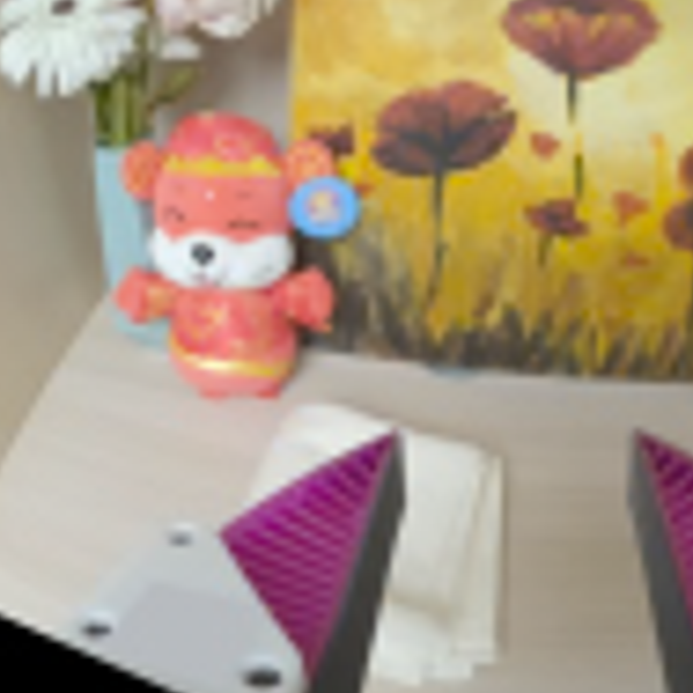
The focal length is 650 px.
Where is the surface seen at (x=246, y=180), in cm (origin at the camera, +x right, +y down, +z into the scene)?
(-7.2, -11.1, 43.8)

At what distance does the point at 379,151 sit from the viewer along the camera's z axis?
0.456m

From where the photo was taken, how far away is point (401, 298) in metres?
0.520

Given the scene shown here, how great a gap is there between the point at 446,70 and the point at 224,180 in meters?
0.173

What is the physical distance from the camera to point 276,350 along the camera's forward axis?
20.04 inches

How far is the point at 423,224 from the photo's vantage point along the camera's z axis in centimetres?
47.9

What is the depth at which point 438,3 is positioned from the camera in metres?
0.387

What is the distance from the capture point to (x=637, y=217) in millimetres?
434

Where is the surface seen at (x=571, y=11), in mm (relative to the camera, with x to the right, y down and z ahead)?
(144, -220, 366)

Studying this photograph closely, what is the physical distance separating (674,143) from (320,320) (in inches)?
11.54

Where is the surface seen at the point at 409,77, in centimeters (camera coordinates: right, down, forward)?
(4.0, -18.6, 42.1)

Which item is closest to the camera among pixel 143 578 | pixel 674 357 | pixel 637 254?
pixel 143 578

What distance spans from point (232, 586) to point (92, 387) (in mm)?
508

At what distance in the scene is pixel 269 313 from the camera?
0.493 m

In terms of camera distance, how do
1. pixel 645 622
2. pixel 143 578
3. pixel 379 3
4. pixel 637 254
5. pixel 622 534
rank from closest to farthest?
pixel 143 578 → pixel 645 622 → pixel 379 3 → pixel 622 534 → pixel 637 254

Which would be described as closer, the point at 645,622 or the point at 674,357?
the point at 645,622

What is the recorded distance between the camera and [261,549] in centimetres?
11.5

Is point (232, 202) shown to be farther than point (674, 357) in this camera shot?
No

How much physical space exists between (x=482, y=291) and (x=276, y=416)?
0.647 feet

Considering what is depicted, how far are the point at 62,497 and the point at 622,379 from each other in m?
0.479

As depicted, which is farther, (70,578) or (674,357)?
(674,357)

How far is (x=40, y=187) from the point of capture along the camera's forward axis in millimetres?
514

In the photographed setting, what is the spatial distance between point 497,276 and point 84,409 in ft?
1.233
